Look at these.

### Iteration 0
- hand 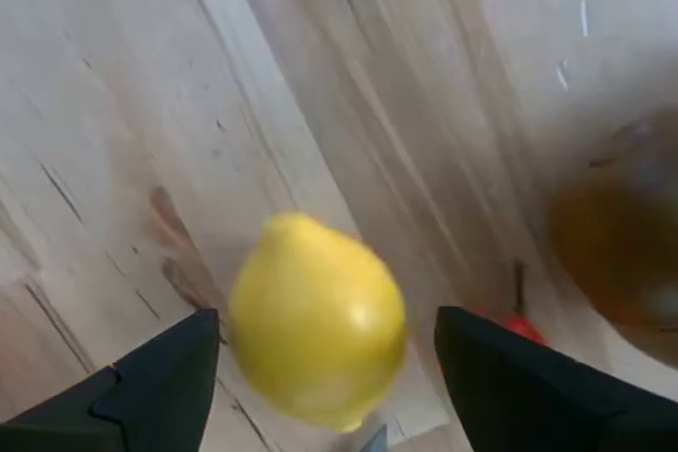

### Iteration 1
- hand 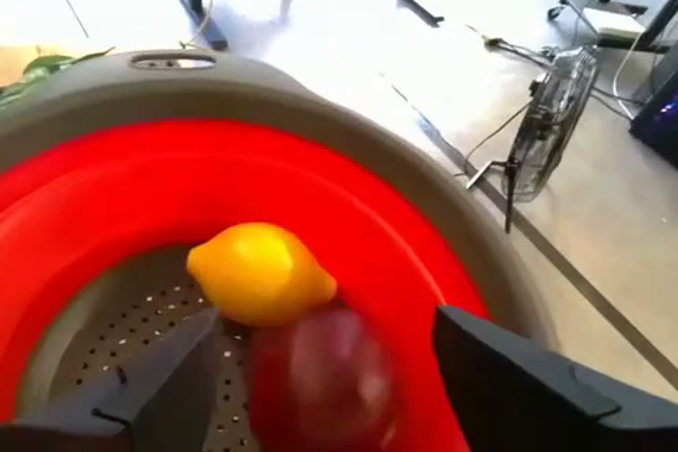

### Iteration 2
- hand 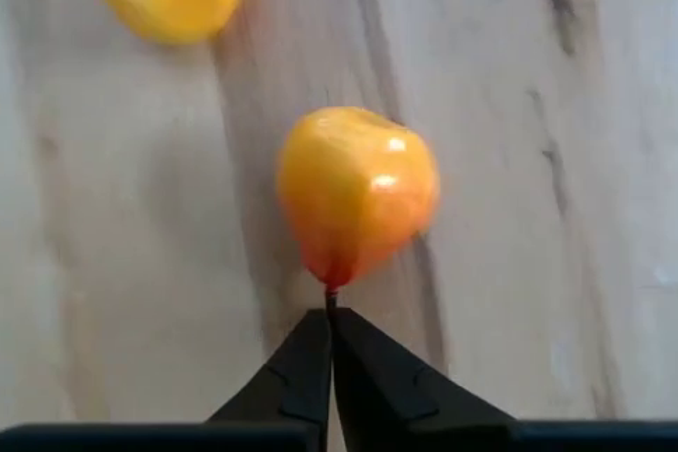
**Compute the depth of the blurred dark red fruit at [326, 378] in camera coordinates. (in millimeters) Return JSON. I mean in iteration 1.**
{"value_mm": 164}

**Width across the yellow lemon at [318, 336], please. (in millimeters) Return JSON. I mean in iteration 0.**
{"value_mm": 44}

